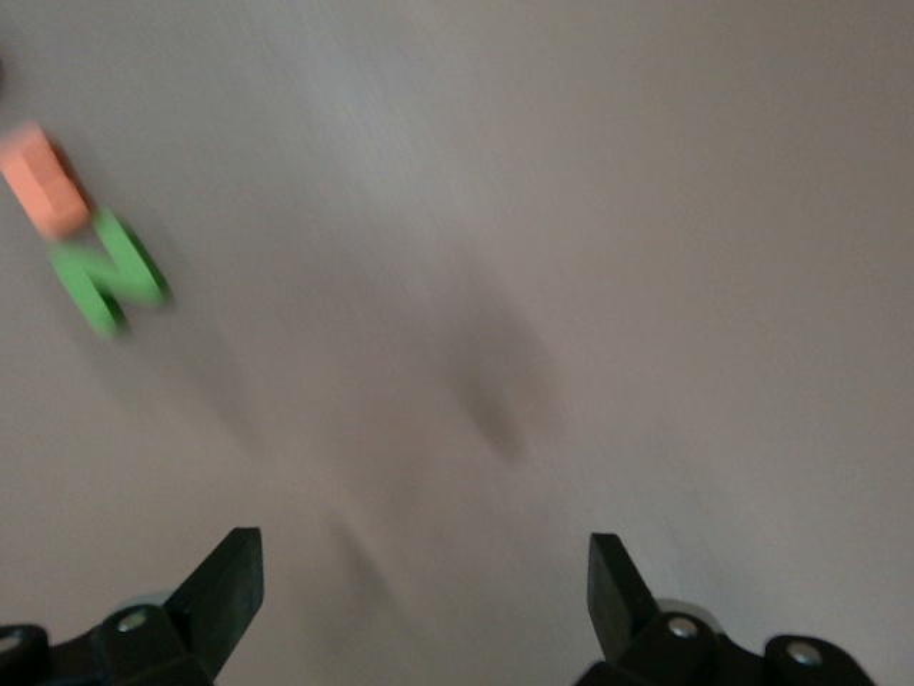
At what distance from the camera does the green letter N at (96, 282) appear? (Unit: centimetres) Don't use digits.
twenty centimetres
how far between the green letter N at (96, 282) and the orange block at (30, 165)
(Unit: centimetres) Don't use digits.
five centimetres
